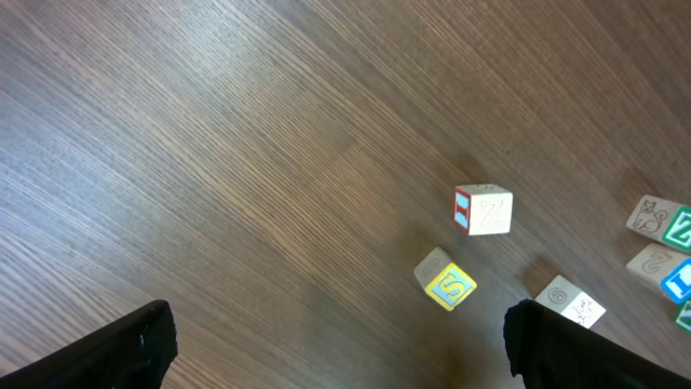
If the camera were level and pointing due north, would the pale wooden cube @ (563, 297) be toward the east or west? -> east
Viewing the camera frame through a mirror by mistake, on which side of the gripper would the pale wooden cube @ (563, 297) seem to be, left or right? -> left
